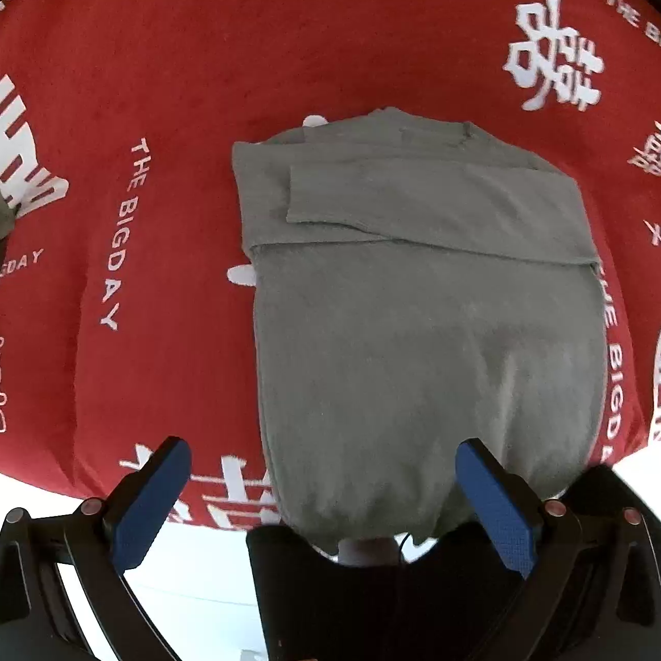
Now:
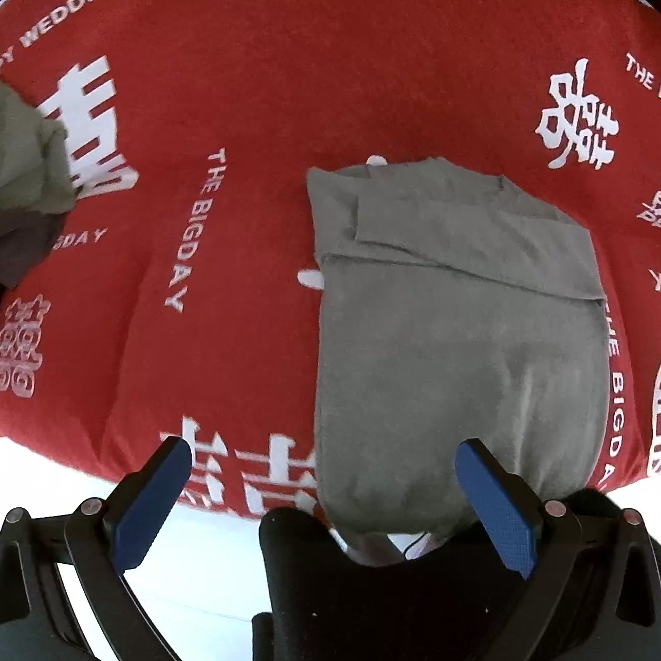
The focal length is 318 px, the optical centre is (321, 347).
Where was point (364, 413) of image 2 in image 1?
[315, 428]
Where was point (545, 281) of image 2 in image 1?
[527, 246]
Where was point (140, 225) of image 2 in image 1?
[73, 237]
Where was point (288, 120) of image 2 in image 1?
[206, 93]
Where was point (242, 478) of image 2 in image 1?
[203, 499]
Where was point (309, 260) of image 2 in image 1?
[239, 253]
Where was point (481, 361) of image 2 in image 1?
[451, 353]
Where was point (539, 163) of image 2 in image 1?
[512, 105]
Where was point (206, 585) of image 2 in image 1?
[212, 576]
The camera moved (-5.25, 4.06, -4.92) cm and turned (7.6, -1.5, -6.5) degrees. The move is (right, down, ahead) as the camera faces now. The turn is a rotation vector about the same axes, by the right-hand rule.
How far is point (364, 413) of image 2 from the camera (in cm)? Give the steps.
Match in image 1: (315, 428)
Lens distortion: small
Corrected for the turn = (315, 428) rotated by (-7.6, 1.5, 6.5) degrees = (311, 474)
Shift in y = 474 − 413 = 61 px
Pixels from centre = 474 − 347 = 127 px
Depth = (focal length × move down − pixels from centre × move ahead) ÷ shift = (318 × 4.06 − 127 × (-4.92)) ÷ 61 = (1291.08 − (-624.84)) ÷ 61 = 1915.92 ÷ 61 = 31.4 cm
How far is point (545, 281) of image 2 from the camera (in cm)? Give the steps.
Match in image 1: (527, 246)
Lens distortion: too large to triangulate
Depth ≈ 33.8 cm
